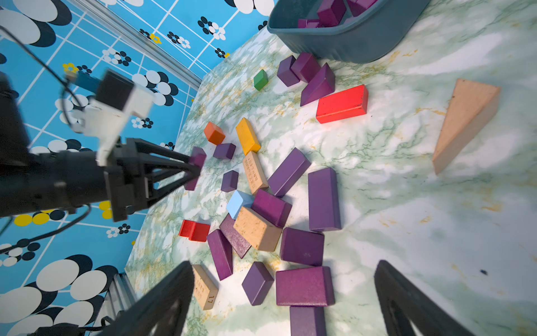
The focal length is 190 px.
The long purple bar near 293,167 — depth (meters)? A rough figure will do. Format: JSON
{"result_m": 0.24}
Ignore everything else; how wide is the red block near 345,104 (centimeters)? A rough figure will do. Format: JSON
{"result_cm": 3}
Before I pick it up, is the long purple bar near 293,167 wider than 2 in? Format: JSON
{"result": false}
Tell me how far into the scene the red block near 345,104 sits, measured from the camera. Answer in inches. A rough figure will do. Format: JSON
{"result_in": 9}
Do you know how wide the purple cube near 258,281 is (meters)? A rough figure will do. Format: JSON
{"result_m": 0.03}
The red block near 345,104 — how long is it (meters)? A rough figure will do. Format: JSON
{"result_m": 0.06}
